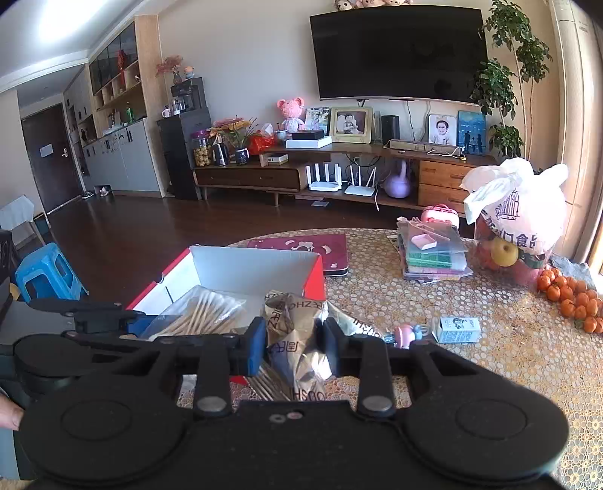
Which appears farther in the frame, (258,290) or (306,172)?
(306,172)

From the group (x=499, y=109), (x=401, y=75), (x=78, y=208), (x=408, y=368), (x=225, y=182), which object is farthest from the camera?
(x=78, y=208)

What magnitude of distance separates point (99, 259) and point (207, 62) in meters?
2.084

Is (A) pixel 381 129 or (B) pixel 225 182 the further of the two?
(B) pixel 225 182

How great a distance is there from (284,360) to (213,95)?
9.482ft

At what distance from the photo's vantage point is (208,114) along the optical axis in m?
2.465

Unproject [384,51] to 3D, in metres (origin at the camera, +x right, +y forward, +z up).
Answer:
(0.582, 1.429, 1.374)

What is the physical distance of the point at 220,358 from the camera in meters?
0.077

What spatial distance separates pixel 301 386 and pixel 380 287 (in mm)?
471

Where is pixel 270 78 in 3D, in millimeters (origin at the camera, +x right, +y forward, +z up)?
(-215, 1985, 1502)

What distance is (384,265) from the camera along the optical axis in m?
0.612

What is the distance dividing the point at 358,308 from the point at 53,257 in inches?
64.40

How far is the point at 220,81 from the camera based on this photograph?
2.219m

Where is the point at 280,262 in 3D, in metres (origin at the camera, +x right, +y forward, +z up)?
(-0.028, 0.508, -0.004)

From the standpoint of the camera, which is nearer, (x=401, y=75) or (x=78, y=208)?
(x=401, y=75)

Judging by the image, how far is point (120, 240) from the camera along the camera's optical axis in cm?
228.7

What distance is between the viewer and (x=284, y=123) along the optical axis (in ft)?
6.828

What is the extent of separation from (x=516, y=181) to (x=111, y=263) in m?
2.458

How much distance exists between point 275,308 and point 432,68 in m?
1.943

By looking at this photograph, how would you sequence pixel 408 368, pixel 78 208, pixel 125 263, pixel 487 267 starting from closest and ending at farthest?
pixel 408 368
pixel 487 267
pixel 125 263
pixel 78 208

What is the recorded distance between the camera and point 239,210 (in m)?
2.355

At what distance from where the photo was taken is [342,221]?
6.272 feet

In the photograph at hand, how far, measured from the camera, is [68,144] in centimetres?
367.5
